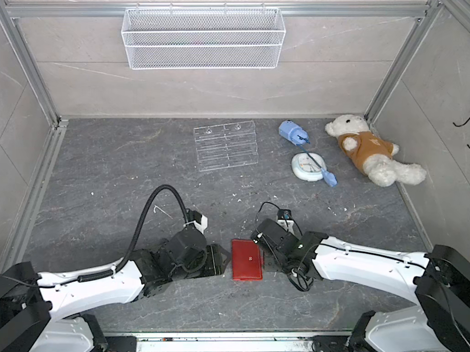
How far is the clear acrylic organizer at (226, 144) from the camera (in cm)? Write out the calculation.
Actual span ≈ 14.9 cm
Opposite edges: (222, 122), (229, 167)
Span in the image = sqrt((229 - 222)^2 + (167 - 122)^2) = 46 px
Focal length ≈ 330 px
Distance = focal length * actual span / span in the image = 330 * 14.9 / 46 = 106.9 cm
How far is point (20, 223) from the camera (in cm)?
101.5
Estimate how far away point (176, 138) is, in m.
1.17
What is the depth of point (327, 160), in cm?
111.4
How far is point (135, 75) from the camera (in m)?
1.13
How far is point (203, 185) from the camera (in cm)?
104.8
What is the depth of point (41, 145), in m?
1.22
